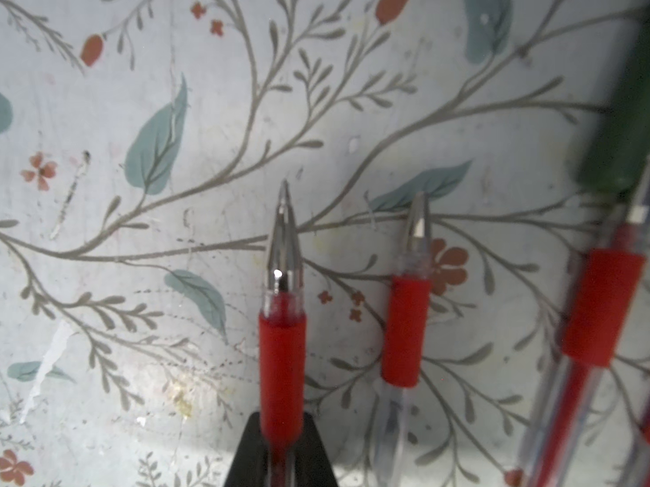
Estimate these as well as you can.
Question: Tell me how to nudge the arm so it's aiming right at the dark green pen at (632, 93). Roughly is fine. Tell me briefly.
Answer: Translate 0.08 metres right and 0.09 metres up.

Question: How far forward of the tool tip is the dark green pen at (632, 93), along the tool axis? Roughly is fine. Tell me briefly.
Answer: 0.02 metres ahead.

